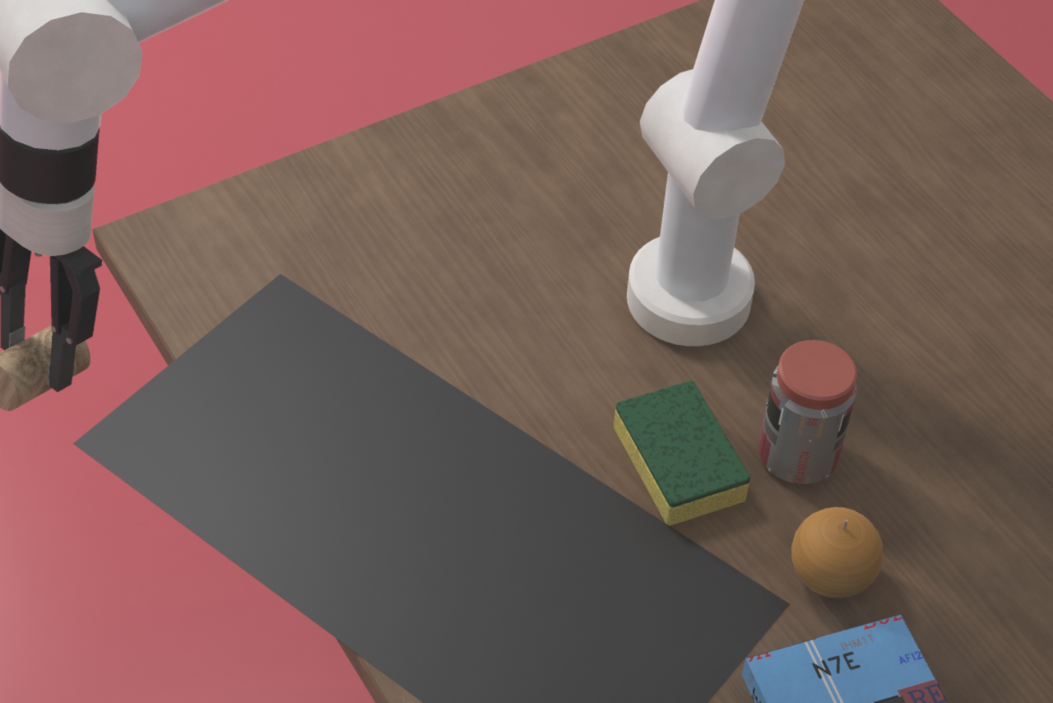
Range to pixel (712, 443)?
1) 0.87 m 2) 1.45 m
2
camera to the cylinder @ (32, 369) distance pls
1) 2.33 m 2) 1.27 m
2
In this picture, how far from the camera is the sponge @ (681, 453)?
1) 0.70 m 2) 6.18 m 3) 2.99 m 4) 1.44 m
4
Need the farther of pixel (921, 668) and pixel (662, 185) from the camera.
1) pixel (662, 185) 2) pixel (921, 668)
1
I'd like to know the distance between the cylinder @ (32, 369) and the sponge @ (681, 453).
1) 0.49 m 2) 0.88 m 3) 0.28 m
1
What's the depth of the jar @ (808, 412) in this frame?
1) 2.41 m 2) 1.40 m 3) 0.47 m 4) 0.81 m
2
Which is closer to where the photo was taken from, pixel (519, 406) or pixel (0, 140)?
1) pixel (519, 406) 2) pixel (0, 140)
2
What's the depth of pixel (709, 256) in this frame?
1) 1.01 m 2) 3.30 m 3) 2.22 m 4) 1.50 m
4
